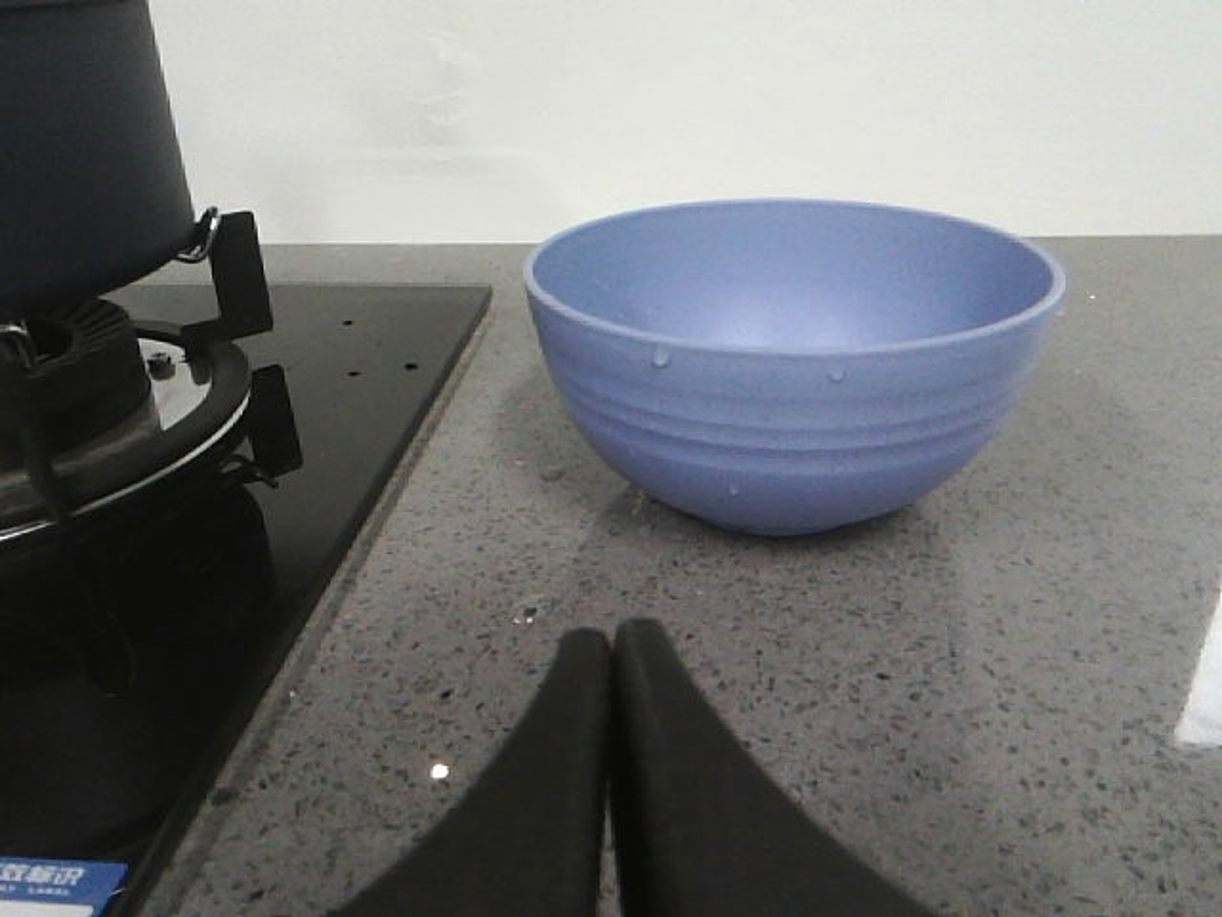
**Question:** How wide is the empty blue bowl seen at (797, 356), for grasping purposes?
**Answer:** 120 millimetres

